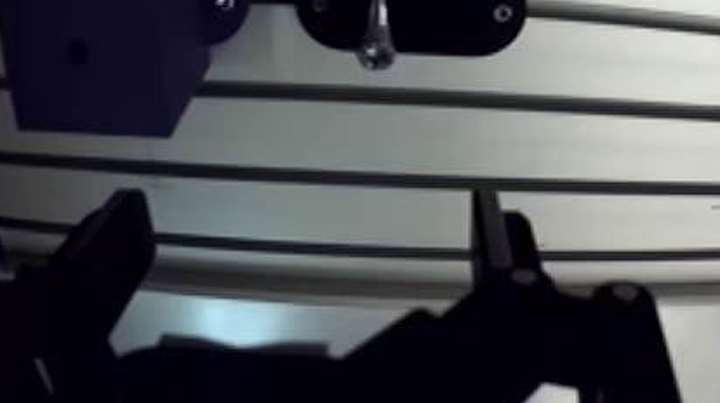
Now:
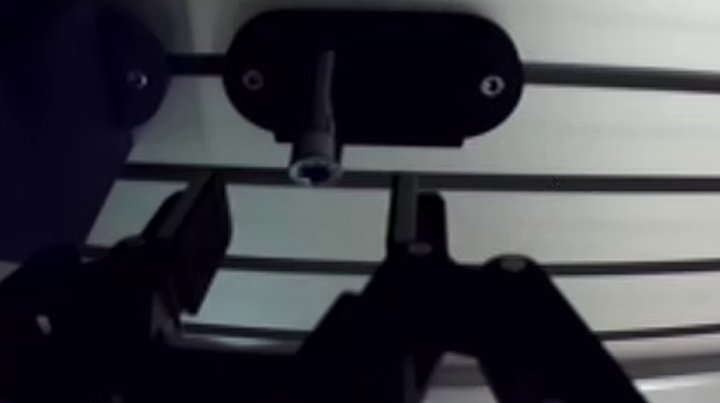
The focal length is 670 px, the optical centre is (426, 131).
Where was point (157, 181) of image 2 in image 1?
[227, 98]
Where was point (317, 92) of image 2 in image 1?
[377, 4]
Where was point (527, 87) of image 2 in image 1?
[529, 19]
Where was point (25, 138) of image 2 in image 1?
[156, 17]
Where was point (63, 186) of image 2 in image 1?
[172, 68]
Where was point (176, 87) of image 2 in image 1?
[254, 14]
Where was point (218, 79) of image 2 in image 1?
[290, 7]
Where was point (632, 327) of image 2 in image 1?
[616, 247]
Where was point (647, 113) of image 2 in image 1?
[622, 45]
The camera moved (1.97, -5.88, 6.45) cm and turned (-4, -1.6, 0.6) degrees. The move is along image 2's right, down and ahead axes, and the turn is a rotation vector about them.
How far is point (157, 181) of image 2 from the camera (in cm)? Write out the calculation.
In image 1: (227, 98)
Lens distortion: too large to triangulate
Depth by eye ≈ 26.1 cm
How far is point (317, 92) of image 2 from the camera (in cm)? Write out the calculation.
In image 1: (377, 4)
Lens distortion: small
With the camera's turn undone = (377, 4) rotated by (4, 1.6, -0.6) degrees = (394, -44)
Shift in y = -44 - 92 = -136 px
Pixels from centre = -44 - 131 = -175 px
Depth = (focal length × move down - pixels from centre × move ahead) / shift = (670 × (-5.88) - (-175) × 6.45) / (-136) = (-3939.6 - (-1128.75)) / (-136) = -2810.85 / (-136) = 20.7 cm
